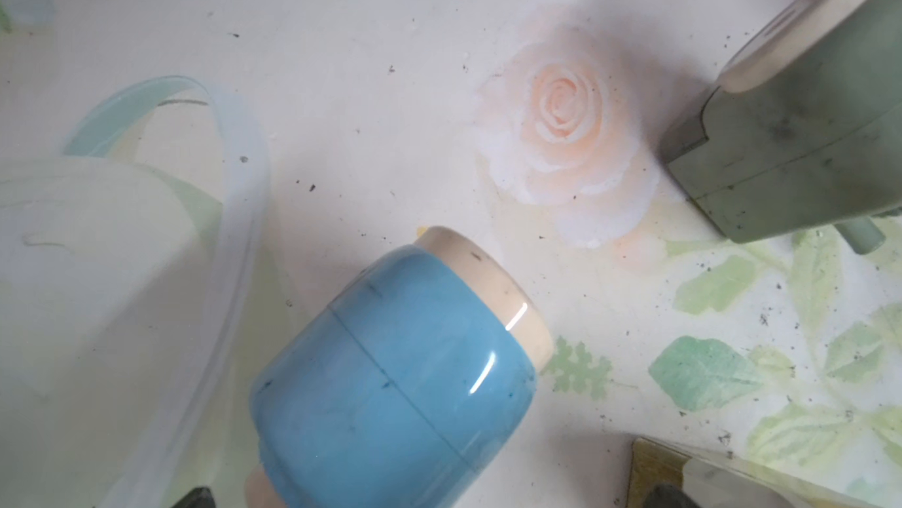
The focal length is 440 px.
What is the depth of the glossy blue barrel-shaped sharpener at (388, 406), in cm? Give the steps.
Real span ≈ 5.3 cm
Opposite edges: (302, 330), (473, 481)
Span in the image = √((473 − 302)² + (481 − 330)²) = 228 px
Depth = focal length × real span ÷ span in the image = 440 × 5.3 ÷ 228 = 10.2 cm
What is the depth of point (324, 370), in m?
0.096
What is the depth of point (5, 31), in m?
0.174
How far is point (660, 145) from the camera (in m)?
0.207
